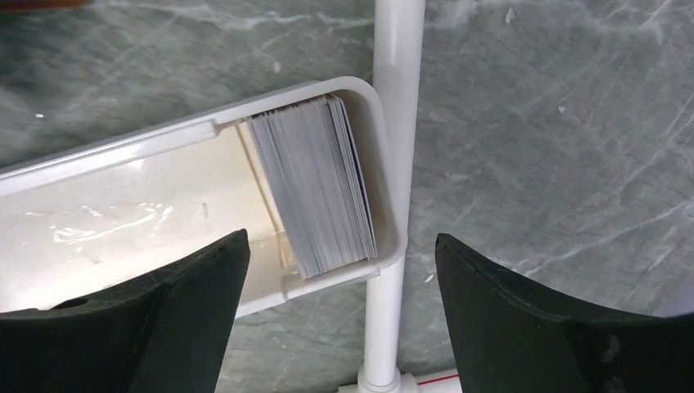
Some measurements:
**Tell me whether the jaws would still fall short of the white tray at pixel (121, 204) once pushed 10 centimeters along their axis. Return a boolean.**
false

**Is the white tray at pixel (121, 204) left or right of the robot hand?**
Left, that's it.

